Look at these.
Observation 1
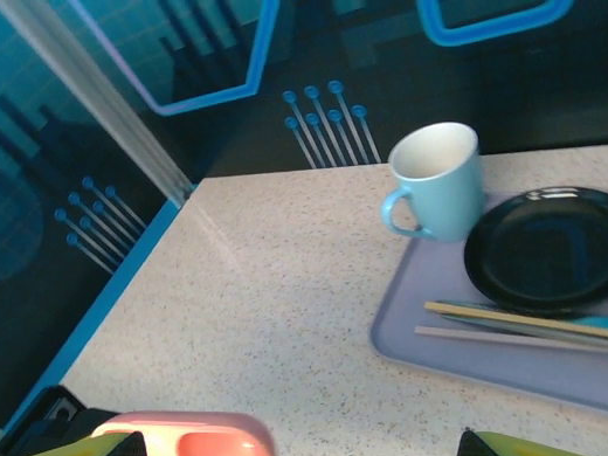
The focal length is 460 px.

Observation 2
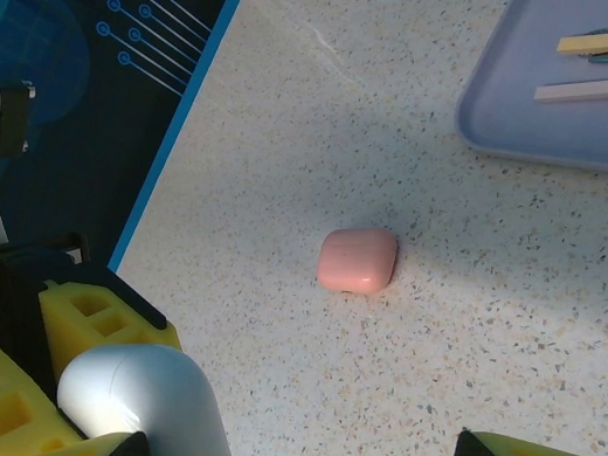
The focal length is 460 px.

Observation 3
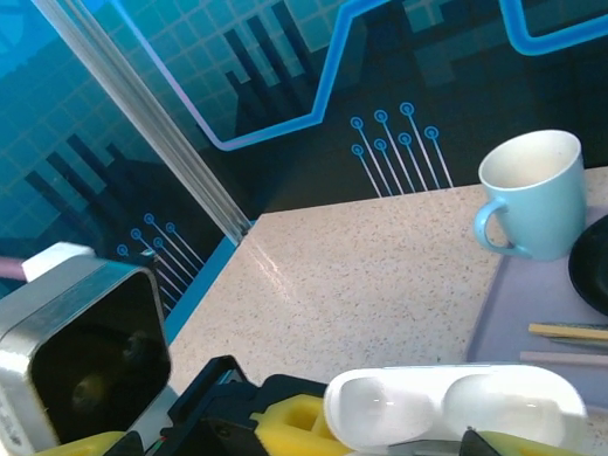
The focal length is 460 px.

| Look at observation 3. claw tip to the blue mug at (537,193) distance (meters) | 0.372 |
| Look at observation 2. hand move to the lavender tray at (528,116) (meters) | 0.132 right, 0.044 up, 0.209 forward |
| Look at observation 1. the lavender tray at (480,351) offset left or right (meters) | 0.163 right |
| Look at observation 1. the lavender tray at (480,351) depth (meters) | 0.406 |
